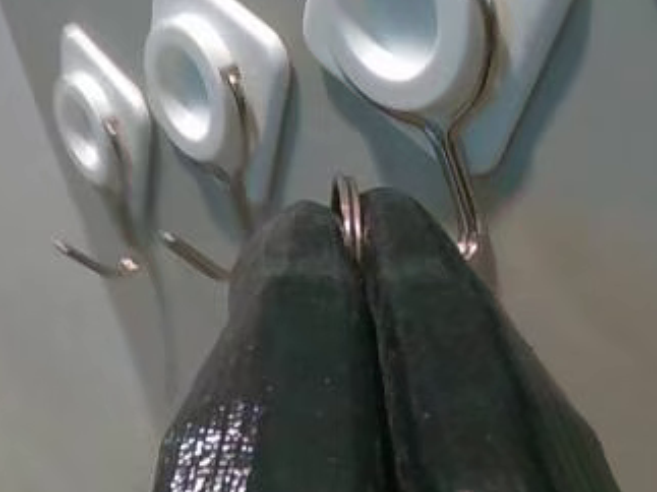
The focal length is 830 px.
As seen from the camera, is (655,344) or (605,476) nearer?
(605,476)

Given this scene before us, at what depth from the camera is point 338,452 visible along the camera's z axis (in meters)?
0.060

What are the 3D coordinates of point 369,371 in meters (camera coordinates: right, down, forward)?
(0.003, 0.010, 0.069)

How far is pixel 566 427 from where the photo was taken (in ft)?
0.214

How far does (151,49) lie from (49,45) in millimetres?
77

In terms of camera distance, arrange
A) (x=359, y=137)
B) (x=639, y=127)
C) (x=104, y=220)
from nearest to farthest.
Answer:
(x=639, y=127)
(x=359, y=137)
(x=104, y=220)

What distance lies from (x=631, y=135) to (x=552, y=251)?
0.022m

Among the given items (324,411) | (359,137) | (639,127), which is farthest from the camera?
(359,137)

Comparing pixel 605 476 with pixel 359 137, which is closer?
pixel 605 476

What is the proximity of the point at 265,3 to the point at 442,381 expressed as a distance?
9.5cm

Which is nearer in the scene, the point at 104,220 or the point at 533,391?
the point at 533,391

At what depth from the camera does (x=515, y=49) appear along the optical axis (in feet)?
0.334

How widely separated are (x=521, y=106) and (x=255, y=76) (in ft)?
0.183

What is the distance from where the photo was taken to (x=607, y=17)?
0.095 meters

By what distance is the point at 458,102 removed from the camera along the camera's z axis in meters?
0.109

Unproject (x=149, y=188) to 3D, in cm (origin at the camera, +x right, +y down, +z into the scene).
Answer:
(-4.5, -1.5, 20.4)

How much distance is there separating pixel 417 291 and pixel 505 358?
0.035ft

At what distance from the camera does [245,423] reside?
0.062 meters

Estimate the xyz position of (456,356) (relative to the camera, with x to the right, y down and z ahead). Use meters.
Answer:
(0.010, 0.009, 0.068)

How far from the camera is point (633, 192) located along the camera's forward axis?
0.332 ft

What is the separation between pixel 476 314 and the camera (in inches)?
2.86

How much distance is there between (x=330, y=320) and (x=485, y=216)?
56 mm

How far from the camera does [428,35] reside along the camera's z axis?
0.108m
